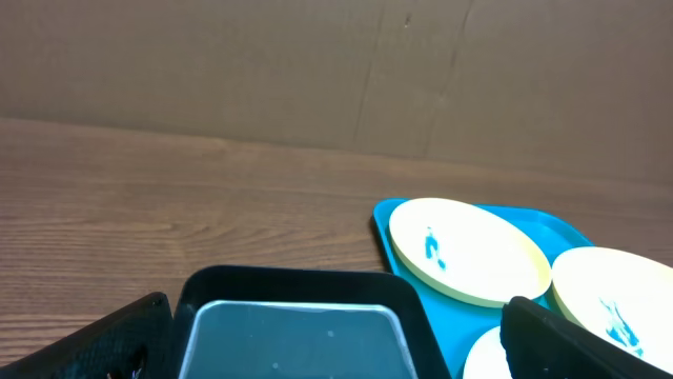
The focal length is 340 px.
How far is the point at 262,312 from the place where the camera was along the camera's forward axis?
283 mm

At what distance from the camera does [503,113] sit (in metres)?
0.643

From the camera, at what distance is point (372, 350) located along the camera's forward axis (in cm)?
26.9

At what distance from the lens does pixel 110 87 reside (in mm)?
531

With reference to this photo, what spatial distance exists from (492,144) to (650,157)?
1.267 feet

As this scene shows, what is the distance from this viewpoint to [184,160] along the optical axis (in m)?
0.500

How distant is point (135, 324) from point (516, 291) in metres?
0.374

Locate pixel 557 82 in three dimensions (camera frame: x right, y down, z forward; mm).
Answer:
(408, -200, 627)

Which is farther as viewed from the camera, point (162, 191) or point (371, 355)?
point (162, 191)

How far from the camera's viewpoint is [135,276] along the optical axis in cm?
30.3

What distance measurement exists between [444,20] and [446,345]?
1.601 feet

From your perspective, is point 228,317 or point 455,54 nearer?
point 228,317

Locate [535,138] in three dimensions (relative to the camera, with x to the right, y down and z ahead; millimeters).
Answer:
(397, -104, 679)

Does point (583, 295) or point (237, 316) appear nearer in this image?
point (237, 316)

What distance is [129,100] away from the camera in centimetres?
54.4

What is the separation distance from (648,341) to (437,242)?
0.706ft

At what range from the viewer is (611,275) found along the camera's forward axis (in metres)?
0.399
